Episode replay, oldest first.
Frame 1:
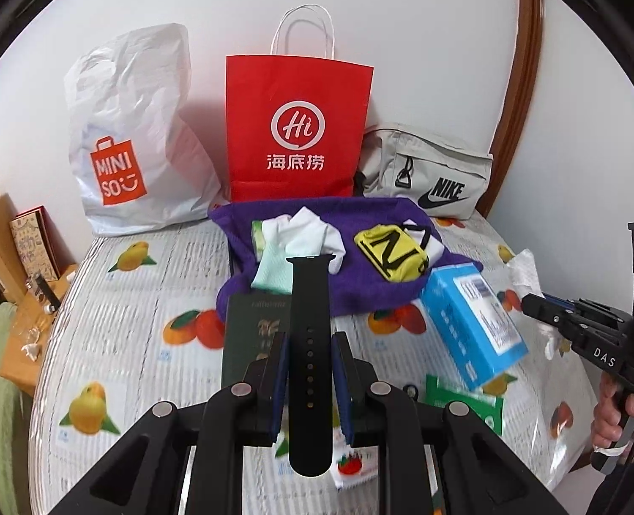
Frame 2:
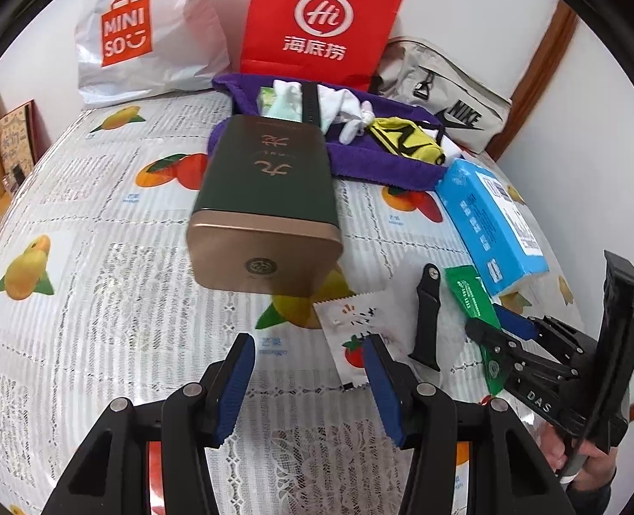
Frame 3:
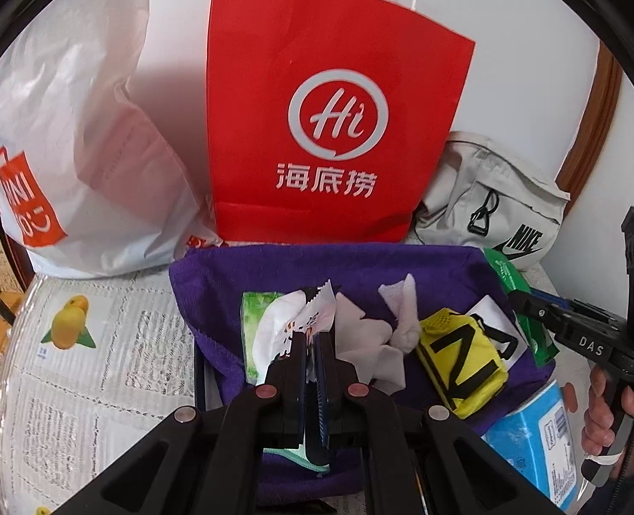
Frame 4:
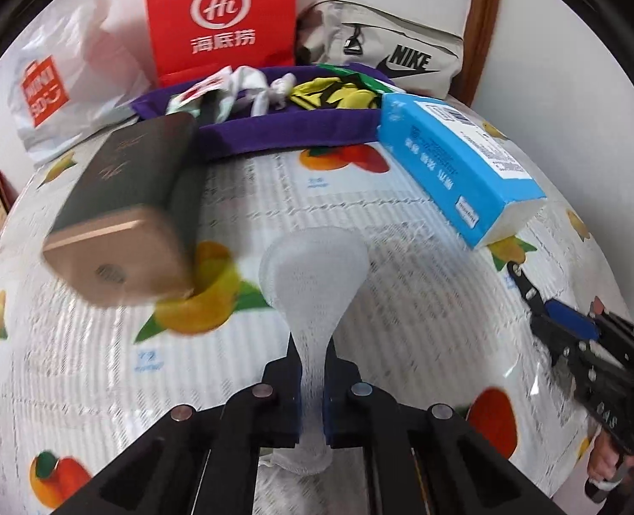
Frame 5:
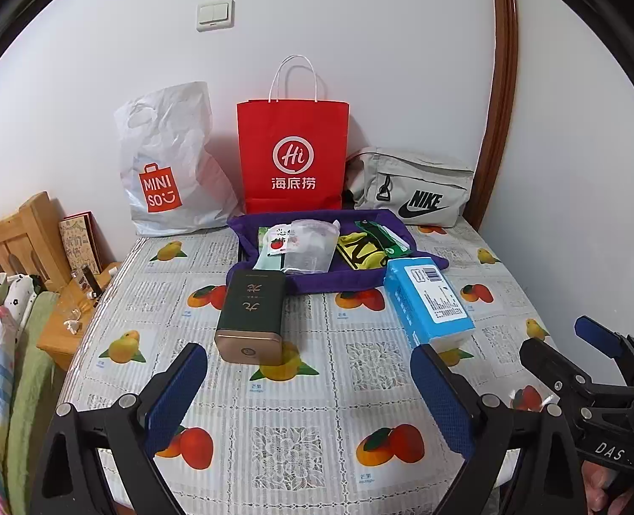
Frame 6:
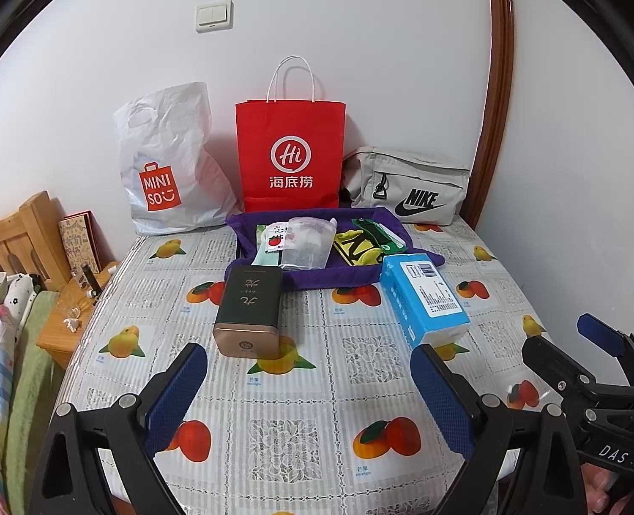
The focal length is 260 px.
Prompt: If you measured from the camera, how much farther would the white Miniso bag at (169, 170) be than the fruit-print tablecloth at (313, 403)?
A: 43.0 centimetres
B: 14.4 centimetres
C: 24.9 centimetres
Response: B: 14.4 centimetres

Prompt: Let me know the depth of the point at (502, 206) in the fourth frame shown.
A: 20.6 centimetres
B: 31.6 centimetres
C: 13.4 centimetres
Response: C: 13.4 centimetres

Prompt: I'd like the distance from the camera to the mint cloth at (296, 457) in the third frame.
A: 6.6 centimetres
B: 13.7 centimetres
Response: B: 13.7 centimetres

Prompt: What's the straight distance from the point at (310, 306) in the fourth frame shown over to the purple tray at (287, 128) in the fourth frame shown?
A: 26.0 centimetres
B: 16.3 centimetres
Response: B: 16.3 centimetres

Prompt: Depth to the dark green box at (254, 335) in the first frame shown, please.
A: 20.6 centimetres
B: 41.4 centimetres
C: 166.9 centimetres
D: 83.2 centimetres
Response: A: 20.6 centimetres

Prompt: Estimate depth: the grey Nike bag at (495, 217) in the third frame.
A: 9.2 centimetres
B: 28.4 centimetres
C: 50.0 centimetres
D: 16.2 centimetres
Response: B: 28.4 centimetres

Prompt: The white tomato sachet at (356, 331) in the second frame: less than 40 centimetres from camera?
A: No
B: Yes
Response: B: Yes

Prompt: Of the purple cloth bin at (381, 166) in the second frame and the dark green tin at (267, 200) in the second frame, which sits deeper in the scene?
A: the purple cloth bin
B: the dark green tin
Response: A: the purple cloth bin

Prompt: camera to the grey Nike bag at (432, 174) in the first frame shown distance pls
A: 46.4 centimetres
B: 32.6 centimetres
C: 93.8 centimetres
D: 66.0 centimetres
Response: A: 46.4 centimetres

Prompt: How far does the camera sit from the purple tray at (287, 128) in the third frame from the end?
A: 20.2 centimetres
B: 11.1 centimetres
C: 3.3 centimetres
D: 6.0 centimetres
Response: A: 20.2 centimetres

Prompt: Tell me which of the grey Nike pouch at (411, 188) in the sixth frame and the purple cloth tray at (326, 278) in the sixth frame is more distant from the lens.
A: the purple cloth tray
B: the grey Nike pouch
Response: B: the grey Nike pouch

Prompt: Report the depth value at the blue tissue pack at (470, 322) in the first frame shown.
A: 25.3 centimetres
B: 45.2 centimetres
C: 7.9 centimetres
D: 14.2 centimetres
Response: A: 25.3 centimetres

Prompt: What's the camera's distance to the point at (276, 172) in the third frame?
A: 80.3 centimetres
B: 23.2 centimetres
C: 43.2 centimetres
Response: B: 23.2 centimetres

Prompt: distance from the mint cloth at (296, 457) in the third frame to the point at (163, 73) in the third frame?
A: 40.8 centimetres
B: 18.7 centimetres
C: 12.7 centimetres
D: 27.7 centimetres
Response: A: 40.8 centimetres

